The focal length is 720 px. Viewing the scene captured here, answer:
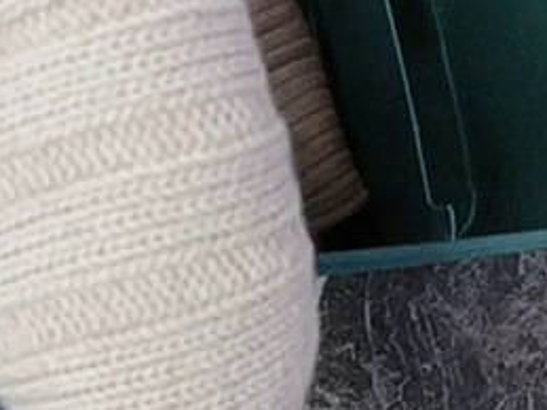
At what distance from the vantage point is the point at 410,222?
202mm

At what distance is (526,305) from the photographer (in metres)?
0.271

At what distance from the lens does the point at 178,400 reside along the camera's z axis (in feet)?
0.203

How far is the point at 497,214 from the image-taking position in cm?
25.4

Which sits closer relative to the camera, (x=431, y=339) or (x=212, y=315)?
(x=212, y=315)

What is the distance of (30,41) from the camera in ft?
0.192

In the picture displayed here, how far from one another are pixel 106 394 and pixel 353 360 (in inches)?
7.82

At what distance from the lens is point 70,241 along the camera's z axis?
0.059 metres

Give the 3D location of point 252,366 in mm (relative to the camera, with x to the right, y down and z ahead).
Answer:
(-2, 15, 65)

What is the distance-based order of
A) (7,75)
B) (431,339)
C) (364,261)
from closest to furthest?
(7,75)
(364,261)
(431,339)

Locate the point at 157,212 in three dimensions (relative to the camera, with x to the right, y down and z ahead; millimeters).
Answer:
(-10, 1, 60)

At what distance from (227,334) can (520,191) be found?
0.654 ft

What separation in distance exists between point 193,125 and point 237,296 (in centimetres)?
1.6

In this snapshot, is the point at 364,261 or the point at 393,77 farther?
the point at 393,77

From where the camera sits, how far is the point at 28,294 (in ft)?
0.197

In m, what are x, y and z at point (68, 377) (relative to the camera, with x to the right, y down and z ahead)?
(-0.018, 0.015, 0.061)

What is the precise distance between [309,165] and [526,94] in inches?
3.25

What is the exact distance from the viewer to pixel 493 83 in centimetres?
25.5

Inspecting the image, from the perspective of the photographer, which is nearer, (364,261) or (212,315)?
(212,315)

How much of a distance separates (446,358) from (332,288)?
5.1cm

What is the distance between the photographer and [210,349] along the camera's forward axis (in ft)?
0.205

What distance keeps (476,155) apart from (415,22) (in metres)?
0.060

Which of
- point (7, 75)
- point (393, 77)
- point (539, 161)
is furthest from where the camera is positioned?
point (539, 161)
